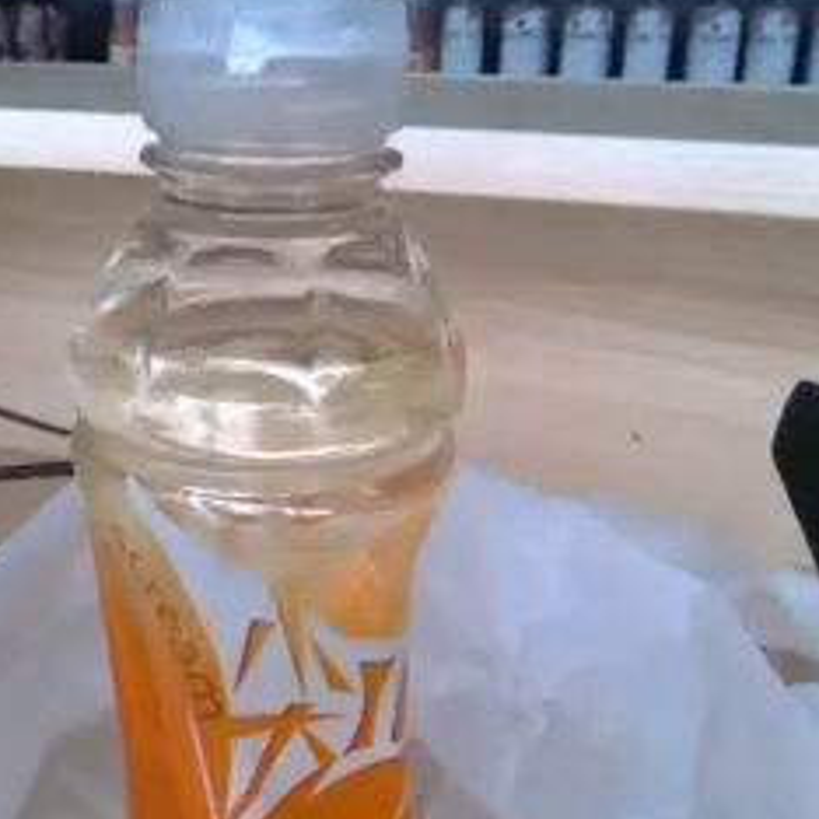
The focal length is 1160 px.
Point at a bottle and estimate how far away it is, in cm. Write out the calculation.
Position in the image: (267, 351)
Edge pixels: (78, 469), (449, 469)
Size in the image = 449 - 78 = 371 px
Actual size ~ 5.7 cm
Depth = focal length * actual size / size in the image = 1160 * 5.7 / 371 = 17.8 cm
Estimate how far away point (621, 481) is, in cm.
46.3
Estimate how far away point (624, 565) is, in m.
0.310
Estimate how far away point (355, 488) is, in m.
0.169
